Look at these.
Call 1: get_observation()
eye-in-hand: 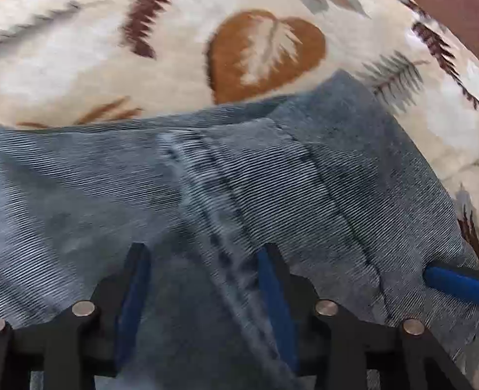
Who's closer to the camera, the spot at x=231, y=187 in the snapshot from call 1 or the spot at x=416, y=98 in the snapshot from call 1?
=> the spot at x=231, y=187 in the snapshot from call 1
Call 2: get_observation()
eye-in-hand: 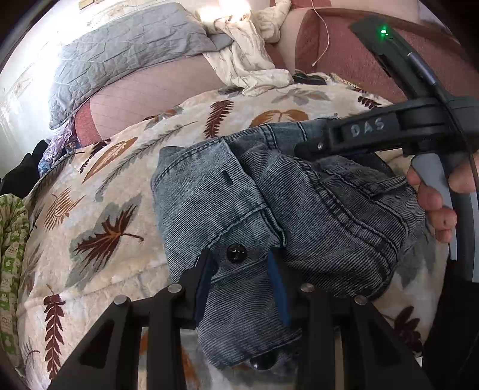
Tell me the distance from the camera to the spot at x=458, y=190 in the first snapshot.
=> 205 mm
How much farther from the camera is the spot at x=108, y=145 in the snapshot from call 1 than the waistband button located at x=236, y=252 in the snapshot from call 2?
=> 32 mm
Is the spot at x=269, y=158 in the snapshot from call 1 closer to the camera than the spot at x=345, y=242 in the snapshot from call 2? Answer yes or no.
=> no
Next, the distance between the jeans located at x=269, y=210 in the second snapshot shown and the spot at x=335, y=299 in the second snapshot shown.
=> 64 mm
